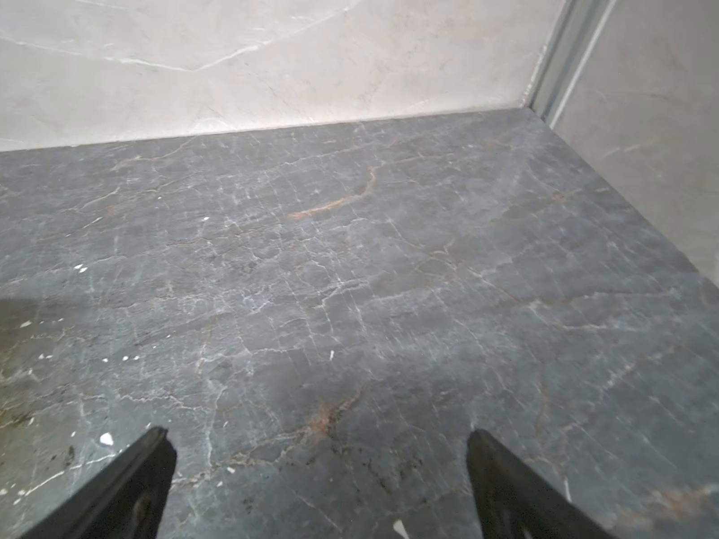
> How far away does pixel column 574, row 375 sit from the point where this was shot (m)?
Estimated at 0.192 meters.
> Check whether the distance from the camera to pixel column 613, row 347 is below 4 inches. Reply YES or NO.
NO
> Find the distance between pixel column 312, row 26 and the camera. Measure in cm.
Estimated at 34.0 centimeters.
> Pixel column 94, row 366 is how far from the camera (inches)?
Around 7.1 inches.
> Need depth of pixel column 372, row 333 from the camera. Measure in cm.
It's about 20.4 centimeters away.
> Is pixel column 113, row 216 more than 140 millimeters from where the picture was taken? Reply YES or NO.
YES
